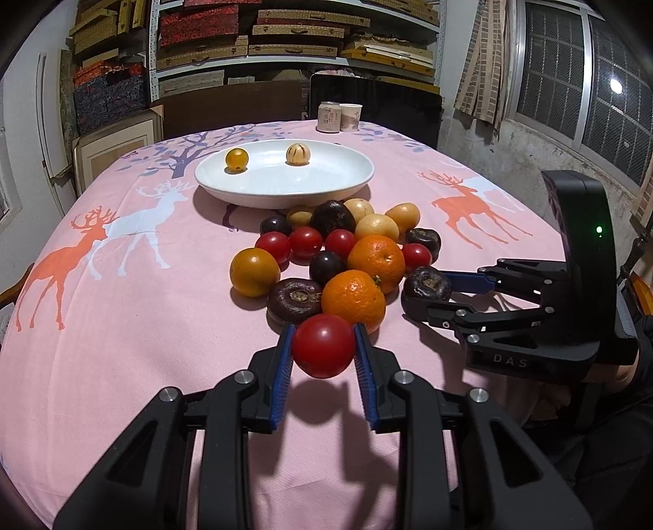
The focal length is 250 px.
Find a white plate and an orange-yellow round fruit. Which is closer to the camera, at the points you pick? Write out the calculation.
White plate: at (336, 172), depth ≈ 37.8 cm
Orange-yellow round fruit: at (352, 297), depth ≈ 15.0 cm
Depths: 15.0 < 37.8
Closer to the camera: orange-yellow round fruit
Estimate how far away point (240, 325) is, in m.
0.170
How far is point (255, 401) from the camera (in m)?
0.070
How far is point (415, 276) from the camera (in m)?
0.193
